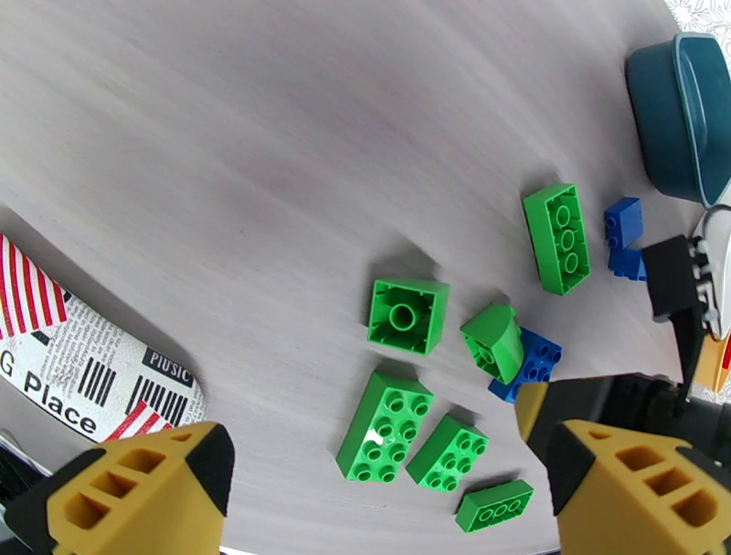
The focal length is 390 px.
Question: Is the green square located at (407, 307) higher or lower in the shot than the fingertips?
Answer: Higher.

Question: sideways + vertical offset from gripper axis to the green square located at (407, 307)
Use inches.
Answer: Right by 0.5 in, down by 0.9 in.

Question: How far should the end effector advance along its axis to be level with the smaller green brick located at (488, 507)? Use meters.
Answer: 0.077 m.

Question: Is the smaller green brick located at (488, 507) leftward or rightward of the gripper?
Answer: Right.

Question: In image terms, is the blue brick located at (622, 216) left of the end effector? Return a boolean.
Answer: False

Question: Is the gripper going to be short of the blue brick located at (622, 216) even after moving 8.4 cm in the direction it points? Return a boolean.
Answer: True

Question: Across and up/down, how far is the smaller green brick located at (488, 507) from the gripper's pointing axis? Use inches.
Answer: Right by 3.4 in, down by 7.8 in.

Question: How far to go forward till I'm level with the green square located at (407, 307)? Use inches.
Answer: 4.2 in.

